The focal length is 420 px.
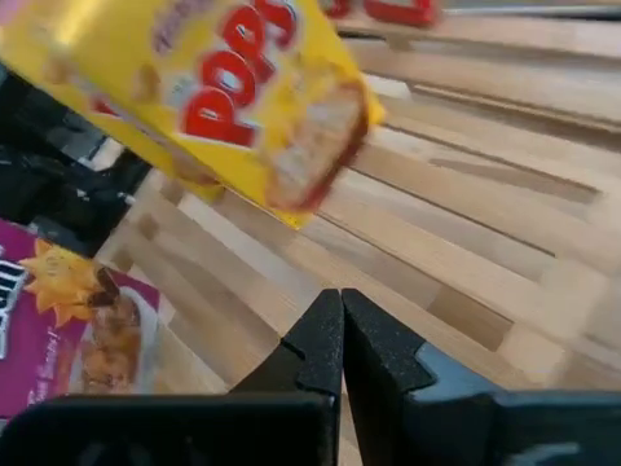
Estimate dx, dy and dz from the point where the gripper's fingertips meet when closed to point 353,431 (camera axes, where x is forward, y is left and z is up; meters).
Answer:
(0.037, -0.007, -0.051)

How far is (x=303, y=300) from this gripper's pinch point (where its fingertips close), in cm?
6.8

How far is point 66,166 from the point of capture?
557 mm

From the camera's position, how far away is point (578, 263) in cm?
13.4

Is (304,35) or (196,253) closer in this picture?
(304,35)

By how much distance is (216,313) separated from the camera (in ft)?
0.646

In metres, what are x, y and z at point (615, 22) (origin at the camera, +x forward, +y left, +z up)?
(0.160, -0.115, 0.079)

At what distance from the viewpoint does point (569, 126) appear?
0.498 feet

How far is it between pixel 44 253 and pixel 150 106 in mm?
92

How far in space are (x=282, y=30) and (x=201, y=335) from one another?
136mm

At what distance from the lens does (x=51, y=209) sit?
1.706ft

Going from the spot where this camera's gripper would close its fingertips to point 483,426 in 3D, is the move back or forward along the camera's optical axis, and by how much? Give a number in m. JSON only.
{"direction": "back", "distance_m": 0.071}

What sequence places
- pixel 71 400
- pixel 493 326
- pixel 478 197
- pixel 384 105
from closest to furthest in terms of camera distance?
pixel 71 400
pixel 493 326
pixel 478 197
pixel 384 105

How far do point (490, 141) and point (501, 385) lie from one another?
0.091 m

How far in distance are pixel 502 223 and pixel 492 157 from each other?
0.028 metres

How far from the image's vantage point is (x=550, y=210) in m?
0.144

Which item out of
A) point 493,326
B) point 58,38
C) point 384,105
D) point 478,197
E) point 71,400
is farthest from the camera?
point 384,105

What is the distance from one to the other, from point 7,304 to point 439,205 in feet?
0.547

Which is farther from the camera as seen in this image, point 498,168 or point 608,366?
point 498,168

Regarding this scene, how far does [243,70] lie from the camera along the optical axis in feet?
0.455

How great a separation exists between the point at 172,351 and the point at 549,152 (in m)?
0.182

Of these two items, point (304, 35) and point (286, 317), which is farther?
point (286, 317)

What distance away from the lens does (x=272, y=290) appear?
0.186 m

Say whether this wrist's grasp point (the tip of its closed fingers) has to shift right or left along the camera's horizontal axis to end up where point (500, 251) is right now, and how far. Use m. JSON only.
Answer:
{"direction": "right", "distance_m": 0.057}

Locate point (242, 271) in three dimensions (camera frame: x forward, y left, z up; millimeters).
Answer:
(201, 33, -18)

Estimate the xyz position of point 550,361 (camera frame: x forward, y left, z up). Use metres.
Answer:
(0.125, -0.071, -0.038)

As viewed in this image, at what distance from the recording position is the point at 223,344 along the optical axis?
18.7cm
